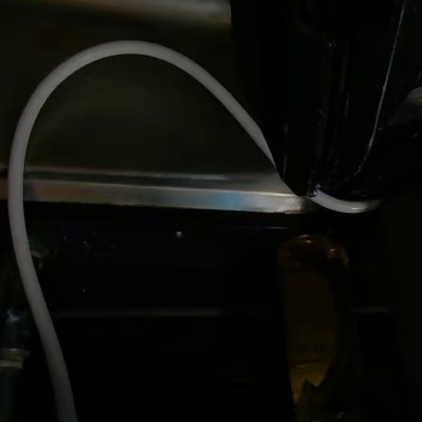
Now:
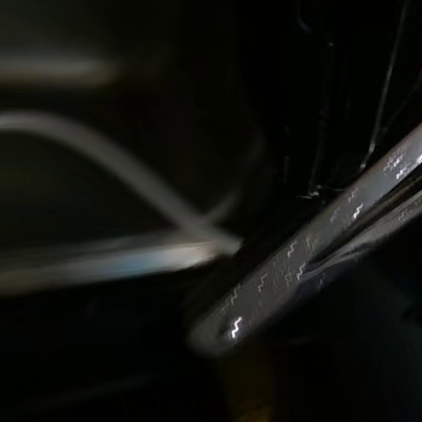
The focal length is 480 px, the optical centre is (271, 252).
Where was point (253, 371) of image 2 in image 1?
[319, 325]
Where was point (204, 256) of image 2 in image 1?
[293, 207]
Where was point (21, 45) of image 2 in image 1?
out of view
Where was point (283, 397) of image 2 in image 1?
[344, 356]
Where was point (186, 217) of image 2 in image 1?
hidden
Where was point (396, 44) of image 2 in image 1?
on the gripper
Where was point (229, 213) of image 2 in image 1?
hidden
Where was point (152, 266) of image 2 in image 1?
[241, 205]
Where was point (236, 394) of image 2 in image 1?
[298, 342]
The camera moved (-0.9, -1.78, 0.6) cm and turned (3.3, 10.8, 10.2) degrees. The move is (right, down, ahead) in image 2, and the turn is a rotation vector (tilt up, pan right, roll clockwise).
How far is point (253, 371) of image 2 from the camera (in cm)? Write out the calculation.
Match in image 1: (319, 325)
Lens distortion: small
Corrected for the turn = (319, 325) rotated by (-3.3, -10.8, -10.2) degrees = (243, 351)
Shift in y = 351 − 371 = -20 px
Pixels from centre = 351 − 252 = 99 px
Depth = (focal length × move down − pixels from centre × move ahead) ÷ shift = (480 × (-1.78) − 99 × 0.6) ÷ (-20) = (-854.4 − 59.4) ÷ (-20) = -913.8 ÷ (-20) = 45.7 cm
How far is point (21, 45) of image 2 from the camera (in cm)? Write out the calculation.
Match in image 1: out of view, so can't triangulate
Depth ≈ 40.9 cm
